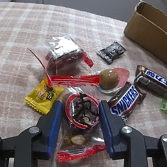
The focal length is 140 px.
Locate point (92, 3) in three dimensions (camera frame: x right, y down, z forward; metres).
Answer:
(0.053, -0.422, 0.624)

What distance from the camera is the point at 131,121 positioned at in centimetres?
15.6

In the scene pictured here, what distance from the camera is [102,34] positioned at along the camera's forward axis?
252mm

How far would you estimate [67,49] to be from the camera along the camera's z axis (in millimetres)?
156

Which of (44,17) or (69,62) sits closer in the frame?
(69,62)

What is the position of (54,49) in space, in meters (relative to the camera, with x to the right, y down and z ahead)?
(-0.034, -0.039, 0.151)

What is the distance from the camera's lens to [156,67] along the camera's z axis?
0.797 ft

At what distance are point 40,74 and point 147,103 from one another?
0.502 ft

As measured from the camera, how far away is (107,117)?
0.310ft

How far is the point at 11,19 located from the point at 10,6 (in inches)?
2.22

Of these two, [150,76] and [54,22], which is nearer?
[150,76]

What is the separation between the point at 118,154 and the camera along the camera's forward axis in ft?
0.225

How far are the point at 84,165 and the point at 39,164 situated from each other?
43 millimetres

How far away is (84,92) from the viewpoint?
0.404 ft

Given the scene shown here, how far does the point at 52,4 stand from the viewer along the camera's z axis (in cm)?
61.2

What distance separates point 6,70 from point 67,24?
14.8 centimetres

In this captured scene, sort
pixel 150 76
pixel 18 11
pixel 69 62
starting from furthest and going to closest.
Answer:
pixel 18 11, pixel 150 76, pixel 69 62
